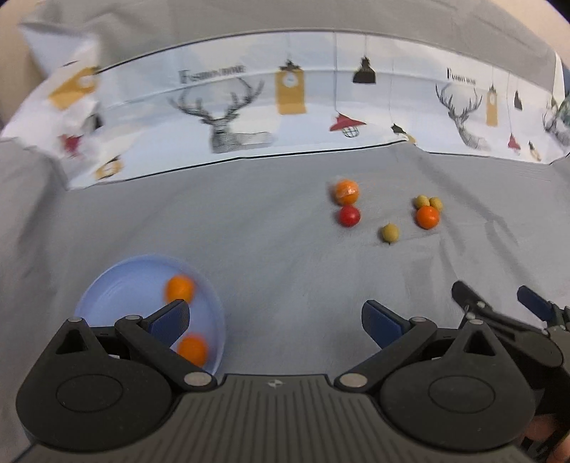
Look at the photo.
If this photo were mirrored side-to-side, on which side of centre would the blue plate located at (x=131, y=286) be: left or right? right
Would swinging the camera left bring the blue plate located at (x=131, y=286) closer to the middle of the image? yes
